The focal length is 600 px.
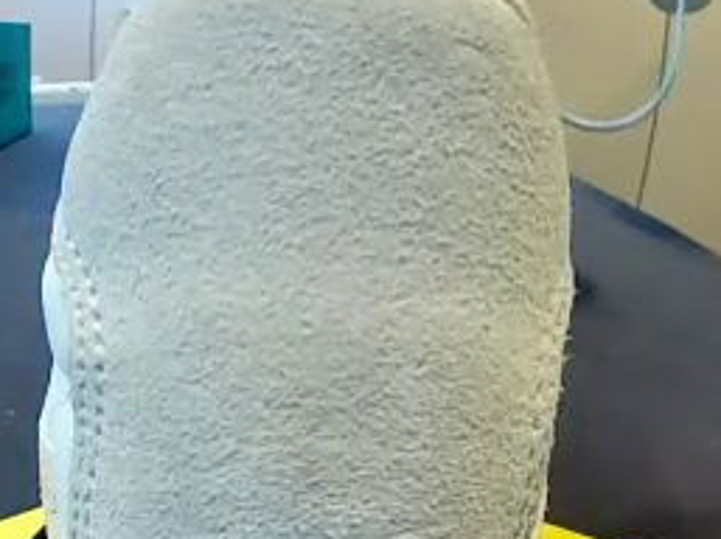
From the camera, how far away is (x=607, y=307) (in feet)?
0.99

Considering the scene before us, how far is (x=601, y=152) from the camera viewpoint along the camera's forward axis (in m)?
2.32

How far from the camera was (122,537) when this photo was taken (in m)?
0.06

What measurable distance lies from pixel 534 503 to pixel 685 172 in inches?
109.10

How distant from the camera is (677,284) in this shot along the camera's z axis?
0.35 m

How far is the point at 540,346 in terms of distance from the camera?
0.211 ft

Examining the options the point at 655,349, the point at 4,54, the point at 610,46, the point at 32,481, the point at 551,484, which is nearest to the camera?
the point at 32,481

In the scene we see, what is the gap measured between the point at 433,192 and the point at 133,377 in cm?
3.6

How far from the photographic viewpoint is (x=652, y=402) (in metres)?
0.21

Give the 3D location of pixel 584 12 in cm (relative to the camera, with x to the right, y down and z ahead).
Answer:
(90.8, -100.1, 206.9)

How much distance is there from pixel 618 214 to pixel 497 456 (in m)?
0.50

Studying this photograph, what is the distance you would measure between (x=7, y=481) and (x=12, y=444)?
0.68 inches

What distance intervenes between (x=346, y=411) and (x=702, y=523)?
0.15 metres

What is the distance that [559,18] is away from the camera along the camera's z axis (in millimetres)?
2078

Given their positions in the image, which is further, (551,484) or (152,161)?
(551,484)

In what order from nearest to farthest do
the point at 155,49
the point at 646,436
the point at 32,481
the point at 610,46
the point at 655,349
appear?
the point at 155,49 → the point at 32,481 → the point at 646,436 → the point at 655,349 → the point at 610,46

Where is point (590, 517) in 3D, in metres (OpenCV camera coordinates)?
(0.068, 0.070, 0.151)

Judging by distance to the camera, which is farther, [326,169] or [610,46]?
[610,46]

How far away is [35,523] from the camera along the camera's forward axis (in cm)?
8.1

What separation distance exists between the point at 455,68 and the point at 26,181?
461 millimetres

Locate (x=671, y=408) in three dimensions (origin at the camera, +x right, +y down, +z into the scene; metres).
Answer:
(0.127, 0.053, 0.211)

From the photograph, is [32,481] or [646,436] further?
[646,436]

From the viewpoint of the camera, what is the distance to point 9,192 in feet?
1.27
